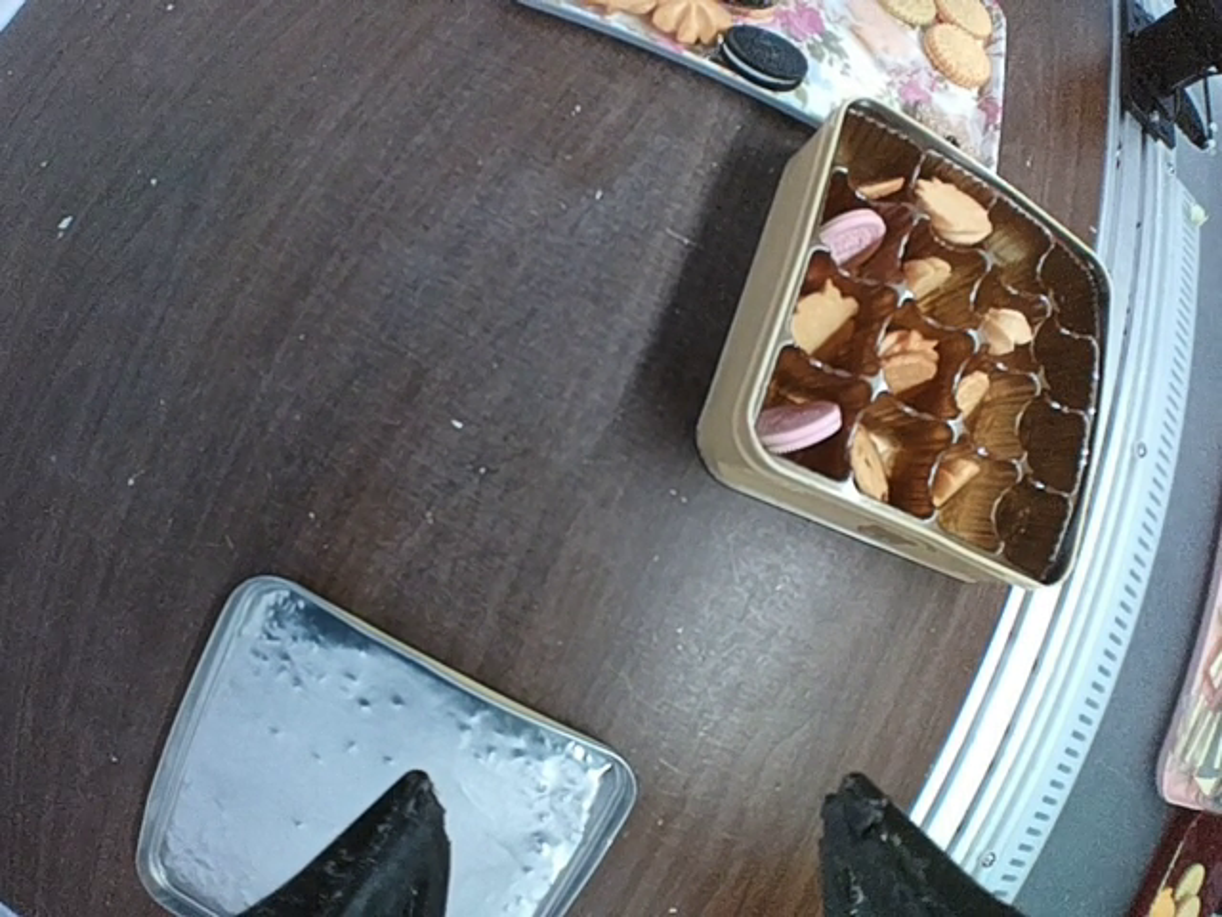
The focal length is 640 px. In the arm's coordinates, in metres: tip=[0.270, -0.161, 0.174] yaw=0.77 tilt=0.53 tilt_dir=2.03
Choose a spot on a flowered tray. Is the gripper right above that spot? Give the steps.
Flowered tray: pixel (863, 52)
Spot straight below the gripper: (562, 637)
Offset right in the image ≈ 0.166 m
Offset up in the image ≈ 0.317 m
Image right, in the arm's axes = (cos(yaw), sin(yaw)) = (cos(0.77), sin(0.77)) = (0.718, 0.696)
Image up, in the arm's axes = (-sin(yaw), cos(yaw)) = (-0.696, 0.718)
Move = offset right × image right + offset up × image up = 0.166 × (0.718, 0.696) + 0.317 × (-0.696, 0.718) = (-0.101, 0.343) m
Goal = tip + move = (0.270, -0.161) + (-0.101, 0.343) = (0.169, 0.182) m
Length of the move = √((-0.101)² + 0.343²) = 0.358 m
Lined up (within 0.02 m)? 0.358 ≥ 0.02, so no
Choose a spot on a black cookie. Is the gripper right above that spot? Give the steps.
Black cookie: pixel (766, 58)
Spot straight below the gripper: (562, 637)
Offset right in the image ≈ 0.092 m
Offset up in the image ≈ 0.273 m
Image right, in the arm's axes = (cos(yaw), sin(yaw)) = (cos(0.77), sin(0.77)) = (0.718, 0.696)
Image up, in the arm's axes = (-sin(yaw), cos(yaw)) = (-0.696, 0.718)
Move = offset right × image right + offset up × image up = 0.092 × (0.718, 0.696) + 0.273 × (-0.696, 0.718) = (-0.124, 0.260) m
Goal = tip + move = (0.270, -0.161) + (-0.124, 0.260) = (0.146, 0.099) m
Length of the move = √((-0.124)² + 0.260²) = 0.288 m
Lined up (within 0.02 m)? 0.288 ≥ 0.02, so no
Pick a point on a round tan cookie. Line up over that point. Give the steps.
Round tan cookie: pixel (951, 48)
Spot straight below the gripper: (562, 637)
Offset right in the image ≈ 0.229 m
Offset up in the image ≈ 0.335 m
Image right, in the arm's axes = (cos(yaw), sin(yaw)) = (cos(0.77), sin(0.77)) = (0.718, 0.696)
Image up, in the arm's axes = (-sin(yaw), cos(yaw)) = (-0.696, 0.718)
Move = offset right × image right + offset up × image up = 0.229 × (0.718, 0.696) + 0.335 × (-0.696, 0.718) = (-0.069, 0.400) m
Goal = tip + move = (0.270, -0.161) + (-0.069, 0.400) = (0.201, 0.239) m
Length of the move = √((-0.069)² + 0.400²) = 0.406 m
Lined up to begin with (within 0.02 m)? 0.406 ≥ 0.02, so no
